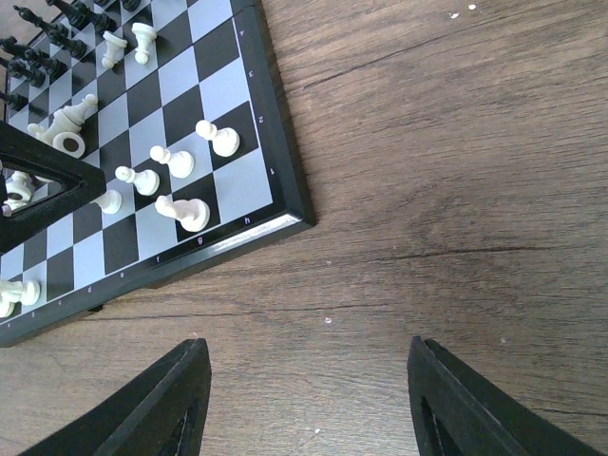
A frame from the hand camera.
How far sideways must you move the gripper to be aligned with the board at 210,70 (m)? Count right as positive. Answer: -0.060
would 0.4 meters of forward travel leave the gripper short of the board Answer: Nope.
teleop check: sideways distance from claw to the cream-white pawn at 193,213 (m)? Positive means right. Answer: -0.060
